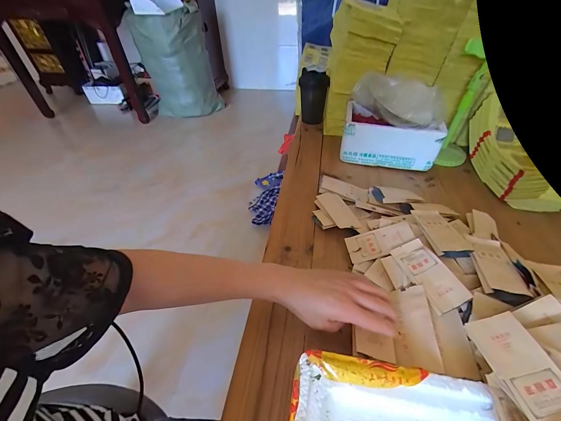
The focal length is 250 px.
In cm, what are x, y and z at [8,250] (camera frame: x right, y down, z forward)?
(-19.1, 2.8, 17.8)

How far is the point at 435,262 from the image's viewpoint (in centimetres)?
37.9

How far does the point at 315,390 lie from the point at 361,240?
25.1 cm

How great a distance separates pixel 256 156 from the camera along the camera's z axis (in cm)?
197.7

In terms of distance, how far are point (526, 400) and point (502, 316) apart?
81 millimetres

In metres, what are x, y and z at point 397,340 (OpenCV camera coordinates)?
(0.151, 0.168, 0.329)

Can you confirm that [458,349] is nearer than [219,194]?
Yes

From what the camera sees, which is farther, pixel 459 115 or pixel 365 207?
pixel 459 115

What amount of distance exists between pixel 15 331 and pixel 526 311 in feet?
1.632

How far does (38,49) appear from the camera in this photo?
69.81 inches

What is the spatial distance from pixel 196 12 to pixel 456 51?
1.794 m

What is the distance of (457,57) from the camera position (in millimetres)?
623

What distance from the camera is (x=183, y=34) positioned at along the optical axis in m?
1.896

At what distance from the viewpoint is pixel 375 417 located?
277mm

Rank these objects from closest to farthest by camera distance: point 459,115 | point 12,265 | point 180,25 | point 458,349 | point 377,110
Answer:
point 12,265 → point 458,349 → point 377,110 → point 459,115 → point 180,25

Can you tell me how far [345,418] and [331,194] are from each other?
0.380 metres

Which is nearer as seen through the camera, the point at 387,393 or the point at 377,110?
the point at 387,393

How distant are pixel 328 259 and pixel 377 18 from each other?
580 mm

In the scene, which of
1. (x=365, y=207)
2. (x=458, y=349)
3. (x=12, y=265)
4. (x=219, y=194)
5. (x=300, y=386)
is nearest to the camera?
(x=12, y=265)

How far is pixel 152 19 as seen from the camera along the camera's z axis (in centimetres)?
141.7

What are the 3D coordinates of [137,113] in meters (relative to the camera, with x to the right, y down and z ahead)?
(-1.040, -0.706, 1.850)

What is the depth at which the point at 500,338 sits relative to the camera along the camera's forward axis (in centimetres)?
28.4

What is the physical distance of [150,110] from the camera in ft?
6.861
